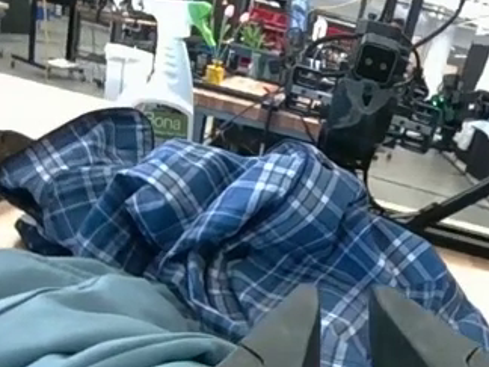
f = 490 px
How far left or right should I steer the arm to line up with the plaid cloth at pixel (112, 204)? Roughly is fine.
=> The left-right offset of the plaid cloth at pixel (112, 204) with respect to the end effector is 6 inches left.
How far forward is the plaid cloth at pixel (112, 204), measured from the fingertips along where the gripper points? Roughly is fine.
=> Counting only the direction the gripper points, the plaid cloth at pixel (112, 204) is ahead of the jaw tips by 11 inches.
